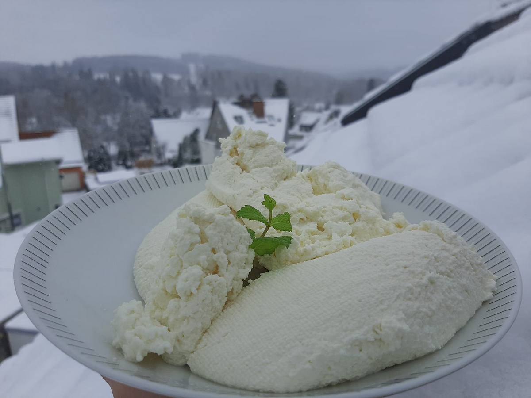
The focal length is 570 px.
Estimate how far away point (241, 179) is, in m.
0.349
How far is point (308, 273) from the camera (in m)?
0.266
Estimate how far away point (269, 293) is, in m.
0.262
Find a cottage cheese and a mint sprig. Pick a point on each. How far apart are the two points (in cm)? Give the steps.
Cottage cheese: at (347, 312), depth ≈ 24.3 cm
Mint sprig: at (271, 222), depth ≈ 29.4 cm
Gap in the image plane ≈ 4.8 cm
Depth gap = 29.4 - 24.3 = 5.1 cm
Distance = √(gap in the image plane² + depth gap²) = √(4.8² + 5.1²) = 7.0 cm
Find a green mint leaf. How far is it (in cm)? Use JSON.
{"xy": [269, 244], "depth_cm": 27.7}
